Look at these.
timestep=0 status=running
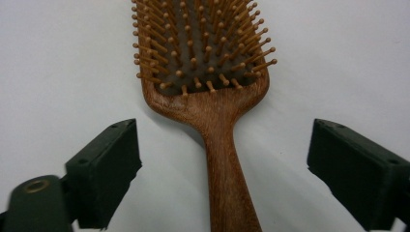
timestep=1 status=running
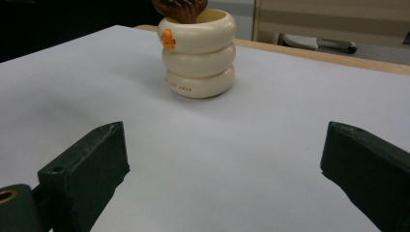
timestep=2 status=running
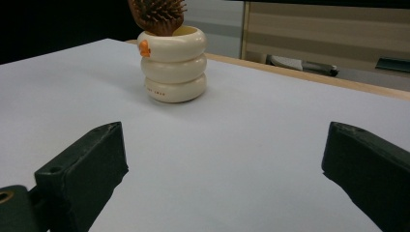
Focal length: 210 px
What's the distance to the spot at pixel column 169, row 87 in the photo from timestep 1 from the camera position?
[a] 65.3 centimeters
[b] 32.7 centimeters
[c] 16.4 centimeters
b
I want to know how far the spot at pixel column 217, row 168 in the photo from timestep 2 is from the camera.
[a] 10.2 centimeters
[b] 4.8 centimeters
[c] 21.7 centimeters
c
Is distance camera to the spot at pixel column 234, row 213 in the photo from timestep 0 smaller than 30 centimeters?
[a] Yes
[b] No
a
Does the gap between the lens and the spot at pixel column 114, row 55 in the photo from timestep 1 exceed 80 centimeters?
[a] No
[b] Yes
a
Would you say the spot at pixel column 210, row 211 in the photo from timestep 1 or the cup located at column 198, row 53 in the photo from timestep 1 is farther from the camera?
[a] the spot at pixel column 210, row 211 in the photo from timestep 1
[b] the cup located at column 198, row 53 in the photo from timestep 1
b
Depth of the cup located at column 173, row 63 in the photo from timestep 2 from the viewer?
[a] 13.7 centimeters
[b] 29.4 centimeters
b
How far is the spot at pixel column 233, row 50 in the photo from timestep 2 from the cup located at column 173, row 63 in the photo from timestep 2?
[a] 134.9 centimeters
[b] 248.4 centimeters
a
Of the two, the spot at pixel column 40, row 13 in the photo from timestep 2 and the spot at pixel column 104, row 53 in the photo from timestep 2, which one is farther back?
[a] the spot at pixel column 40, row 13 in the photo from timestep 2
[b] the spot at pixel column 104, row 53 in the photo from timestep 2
a
